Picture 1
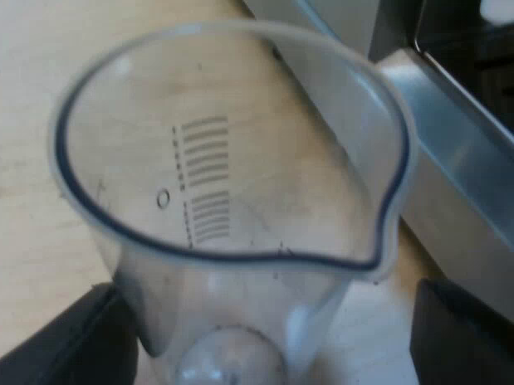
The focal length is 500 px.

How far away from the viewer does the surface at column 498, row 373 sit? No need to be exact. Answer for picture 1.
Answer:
Looks like 3 inches.
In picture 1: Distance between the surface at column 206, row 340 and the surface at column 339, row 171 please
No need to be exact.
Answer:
It comes to 4 inches.
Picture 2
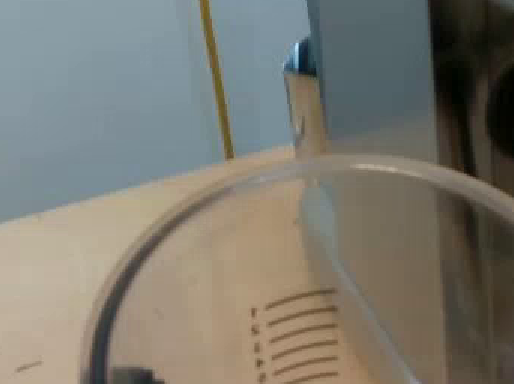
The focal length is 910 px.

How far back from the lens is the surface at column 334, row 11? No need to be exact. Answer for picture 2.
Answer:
13 inches, roughly.
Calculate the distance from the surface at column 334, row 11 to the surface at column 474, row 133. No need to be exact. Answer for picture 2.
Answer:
Close to 3 inches.
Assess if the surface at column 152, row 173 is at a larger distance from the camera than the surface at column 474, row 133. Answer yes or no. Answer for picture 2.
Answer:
Yes
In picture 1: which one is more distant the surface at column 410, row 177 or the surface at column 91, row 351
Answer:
The surface at column 410, row 177 is more distant.
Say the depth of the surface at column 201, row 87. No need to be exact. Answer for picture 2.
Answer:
42 inches.
